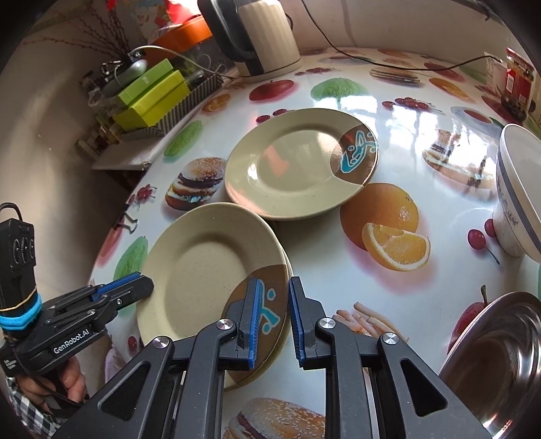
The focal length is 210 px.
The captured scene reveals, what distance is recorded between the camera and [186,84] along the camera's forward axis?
1.309ft

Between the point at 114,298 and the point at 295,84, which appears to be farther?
the point at 295,84

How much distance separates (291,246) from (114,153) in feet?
2.408

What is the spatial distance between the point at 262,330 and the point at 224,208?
96mm

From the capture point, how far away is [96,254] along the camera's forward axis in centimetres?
77.9

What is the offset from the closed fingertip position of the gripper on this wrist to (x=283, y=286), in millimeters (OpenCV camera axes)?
(7, -3, -12)

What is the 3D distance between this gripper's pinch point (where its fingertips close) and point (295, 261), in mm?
32

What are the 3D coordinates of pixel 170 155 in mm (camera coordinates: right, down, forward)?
(-170, -126, 310)

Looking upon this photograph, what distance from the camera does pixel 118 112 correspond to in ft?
1.387

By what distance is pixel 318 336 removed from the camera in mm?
74

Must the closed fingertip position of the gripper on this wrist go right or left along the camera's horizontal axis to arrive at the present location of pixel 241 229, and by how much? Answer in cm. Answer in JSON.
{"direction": "left", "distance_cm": 2.2}

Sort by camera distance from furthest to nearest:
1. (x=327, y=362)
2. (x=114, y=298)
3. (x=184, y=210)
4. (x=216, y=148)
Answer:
1. (x=216, y=148)
2. (x=184, y=210)
3. (x=114, y=298)
4. (x=327, y=362)

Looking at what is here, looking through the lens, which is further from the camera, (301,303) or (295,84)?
(295,84)

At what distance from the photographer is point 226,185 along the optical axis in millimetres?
190

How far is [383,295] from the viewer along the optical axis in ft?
0.390

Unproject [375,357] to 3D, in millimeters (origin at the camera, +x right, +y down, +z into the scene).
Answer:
(40, 48, 60)

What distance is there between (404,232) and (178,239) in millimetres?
187

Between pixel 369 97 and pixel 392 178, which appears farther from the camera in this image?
pixel 369 97

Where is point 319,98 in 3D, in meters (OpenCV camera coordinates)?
(0.071, -0.187, 0.248)

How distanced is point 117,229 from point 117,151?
0.451m

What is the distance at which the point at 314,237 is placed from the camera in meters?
0.156

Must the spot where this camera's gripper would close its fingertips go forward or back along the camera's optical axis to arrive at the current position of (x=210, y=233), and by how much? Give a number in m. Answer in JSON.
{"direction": "forward", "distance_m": 0.036}

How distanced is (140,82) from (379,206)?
533 millimetres

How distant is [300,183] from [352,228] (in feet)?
0.193

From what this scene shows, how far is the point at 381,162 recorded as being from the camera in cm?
16.6

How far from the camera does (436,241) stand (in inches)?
4.67

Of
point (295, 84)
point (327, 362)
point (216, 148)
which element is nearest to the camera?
point (327, 362)
